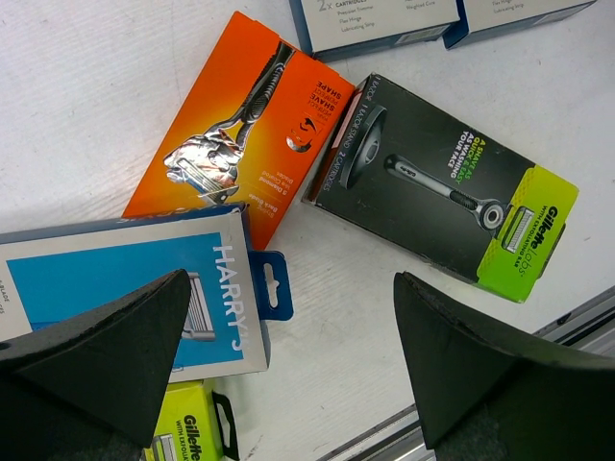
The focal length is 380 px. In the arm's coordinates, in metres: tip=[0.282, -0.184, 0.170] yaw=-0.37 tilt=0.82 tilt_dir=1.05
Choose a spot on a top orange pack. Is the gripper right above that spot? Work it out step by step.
Top orange pack: pixel (257, 117)
Going straight down, the gripper lands at: (275, 249)
Error right in the image ≈ -0.011 m
Error up in the image ≈ 0.090 m
Image right, in the arm's axes = (cos(yaw), sin(yaw)) = (cos(-0.37), sin(-0.37)) = (0.932, -0.362)
Image up, in the arm's axes = (-sin(yaw), cos(yaw)) = (0.362, 0.932)
Move = error right * image right + error up * image up = -0.011 * (0.932, -0.362) + 0.090 * (0.362, 0.932) = (0.022, 0.088) m
Goal = tip + move = (0.282, -0.184) + (0.022, 0.088) = (0.304, -0.096) m
Length of the move = sqrt(0.022^2 + 0.088^2) = 0.091 m
Lined up (within 0.02 m)? 0.091 >= 0.02, so no
